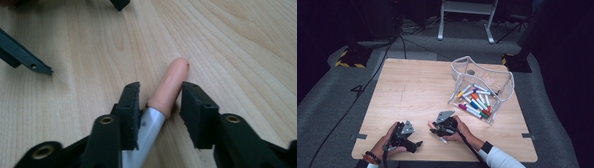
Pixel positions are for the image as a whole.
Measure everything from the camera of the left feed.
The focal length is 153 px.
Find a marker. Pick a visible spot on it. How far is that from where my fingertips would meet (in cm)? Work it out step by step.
Where the fingertips would meet: pixel (160, 95), depth ≈ 11.2 cm
Marker: pixel (169, 84), depth ≈ 9.4 cm
Ahead = object depth − fingertip depth = 9.4 − 11.2 = -1.8 cm
Right of the fingertips ≈ 0.5 cm
Down from the fingertips ≈ -0.8 cm
Distance = √(ahead² + right² + down²) = √((-1.8)² + 0.5² + (-0.8)²) = 2.0 cm
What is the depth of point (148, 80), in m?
0.121
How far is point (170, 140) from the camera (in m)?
0.101
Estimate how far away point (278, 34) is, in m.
0.142
